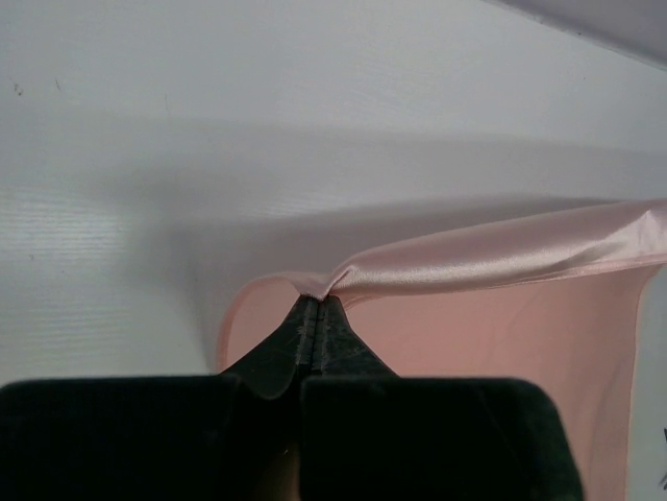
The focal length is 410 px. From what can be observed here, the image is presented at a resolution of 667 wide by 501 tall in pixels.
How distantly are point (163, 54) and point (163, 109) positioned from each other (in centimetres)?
3.2

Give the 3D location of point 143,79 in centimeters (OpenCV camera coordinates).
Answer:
(-11.6, -10.6, 24.2)

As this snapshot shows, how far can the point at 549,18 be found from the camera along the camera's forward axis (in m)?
0.37

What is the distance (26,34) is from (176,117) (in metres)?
0.08

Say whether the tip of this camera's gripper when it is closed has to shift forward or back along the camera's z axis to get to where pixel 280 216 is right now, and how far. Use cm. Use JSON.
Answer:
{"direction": "forward", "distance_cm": 13.6}

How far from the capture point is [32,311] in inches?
8.99

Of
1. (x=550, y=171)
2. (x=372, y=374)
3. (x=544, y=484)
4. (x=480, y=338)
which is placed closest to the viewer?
(x=544, y=484)

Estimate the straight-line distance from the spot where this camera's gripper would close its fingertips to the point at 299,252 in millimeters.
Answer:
145

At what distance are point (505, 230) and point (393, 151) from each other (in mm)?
103

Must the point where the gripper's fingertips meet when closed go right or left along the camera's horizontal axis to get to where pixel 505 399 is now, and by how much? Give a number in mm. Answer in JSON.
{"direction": "right", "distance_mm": 19}

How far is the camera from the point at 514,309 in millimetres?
382

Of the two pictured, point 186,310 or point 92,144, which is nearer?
point 92,144

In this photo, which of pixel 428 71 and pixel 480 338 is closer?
pixel 428 71

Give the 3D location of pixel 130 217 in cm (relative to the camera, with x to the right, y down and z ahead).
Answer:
(-12.5, -2.3, 24.6)

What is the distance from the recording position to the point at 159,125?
0.25 meters

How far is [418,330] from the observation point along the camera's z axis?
1.097 ft

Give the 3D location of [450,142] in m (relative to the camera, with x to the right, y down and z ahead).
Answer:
(0.096, -0.095, 0.341)

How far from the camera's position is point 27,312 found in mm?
227

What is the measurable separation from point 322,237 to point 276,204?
1.62 inches

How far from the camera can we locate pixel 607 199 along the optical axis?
0.44 m

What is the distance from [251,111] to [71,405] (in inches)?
10.40

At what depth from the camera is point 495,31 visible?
13.86 inches

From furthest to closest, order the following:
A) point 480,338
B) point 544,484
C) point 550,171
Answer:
point 550,171 → point 480,338 → point 544,484

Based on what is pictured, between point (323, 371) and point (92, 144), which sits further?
point (92, 144)

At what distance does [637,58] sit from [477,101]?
230 mm

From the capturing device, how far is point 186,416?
0.03m

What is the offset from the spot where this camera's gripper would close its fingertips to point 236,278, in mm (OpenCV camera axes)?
(-62, -2, 126)
